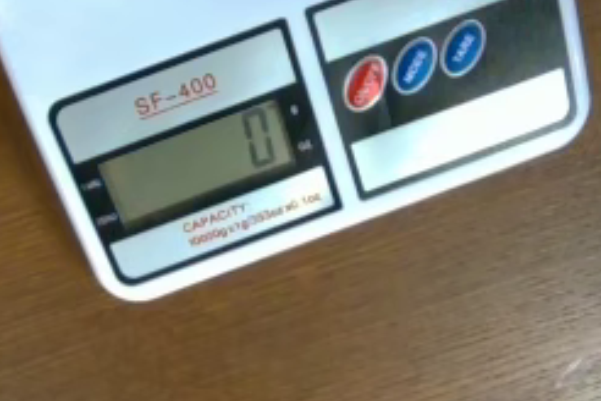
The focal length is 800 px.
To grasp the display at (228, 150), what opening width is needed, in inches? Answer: ~0.7 in
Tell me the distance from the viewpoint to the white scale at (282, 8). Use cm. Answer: ~20.9 cm
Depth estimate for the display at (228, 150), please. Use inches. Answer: ~8.7 in
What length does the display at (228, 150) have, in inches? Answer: ~2.0 in
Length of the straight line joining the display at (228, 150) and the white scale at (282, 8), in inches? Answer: ~1.6 in
